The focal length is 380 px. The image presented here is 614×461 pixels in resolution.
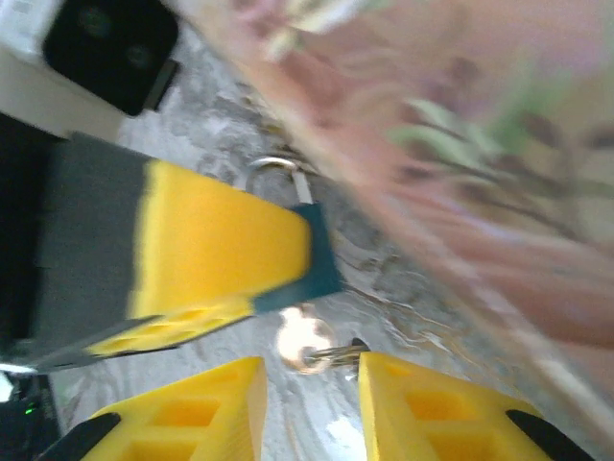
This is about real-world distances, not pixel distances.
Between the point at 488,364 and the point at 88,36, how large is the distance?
17.4 centimetres

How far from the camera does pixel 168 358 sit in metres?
0.27

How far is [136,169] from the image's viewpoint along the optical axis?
0.09m

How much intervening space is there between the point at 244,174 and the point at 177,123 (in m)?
0.14

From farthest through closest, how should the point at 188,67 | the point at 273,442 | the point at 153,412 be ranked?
1. the point at 188,67
2. the point at 273,442
3. the point at 153,412

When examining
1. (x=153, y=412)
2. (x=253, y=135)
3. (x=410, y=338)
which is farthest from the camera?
(x=253, y=135)

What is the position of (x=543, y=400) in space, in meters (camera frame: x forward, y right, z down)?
(0.120, 0.076, 0.055)

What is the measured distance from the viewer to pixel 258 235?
0.09 m

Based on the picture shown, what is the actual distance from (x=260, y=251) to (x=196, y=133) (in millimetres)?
281

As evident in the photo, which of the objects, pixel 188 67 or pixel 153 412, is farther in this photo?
pixel 188 67

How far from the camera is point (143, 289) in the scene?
78mm

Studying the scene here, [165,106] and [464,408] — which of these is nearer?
[464,408]

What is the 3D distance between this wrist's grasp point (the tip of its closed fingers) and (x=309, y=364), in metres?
0.10

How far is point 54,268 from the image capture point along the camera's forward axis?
0.296ft

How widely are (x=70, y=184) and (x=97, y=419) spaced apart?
58mm

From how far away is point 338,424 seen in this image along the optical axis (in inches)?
6.51

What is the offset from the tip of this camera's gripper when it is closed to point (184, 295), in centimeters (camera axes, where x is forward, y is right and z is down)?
(-1.5, -2.7, -2.2)

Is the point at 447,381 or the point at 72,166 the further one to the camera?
the point at 72,166

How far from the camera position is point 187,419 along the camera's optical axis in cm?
7.3

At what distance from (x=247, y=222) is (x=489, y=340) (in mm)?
103

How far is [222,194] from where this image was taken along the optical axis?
0.274ft

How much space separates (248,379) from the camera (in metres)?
0.08

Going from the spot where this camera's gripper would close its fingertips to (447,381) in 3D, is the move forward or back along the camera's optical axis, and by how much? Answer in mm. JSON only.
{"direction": "back", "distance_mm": 19}

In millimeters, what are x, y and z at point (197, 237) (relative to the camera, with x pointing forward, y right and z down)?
(81, -24, 1)

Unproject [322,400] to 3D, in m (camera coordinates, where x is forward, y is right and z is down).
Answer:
(0.174, 0.007, 0.079)

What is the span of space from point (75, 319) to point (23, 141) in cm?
5.3

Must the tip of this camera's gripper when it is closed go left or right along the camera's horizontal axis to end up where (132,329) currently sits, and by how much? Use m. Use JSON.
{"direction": "left", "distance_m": 0.040}
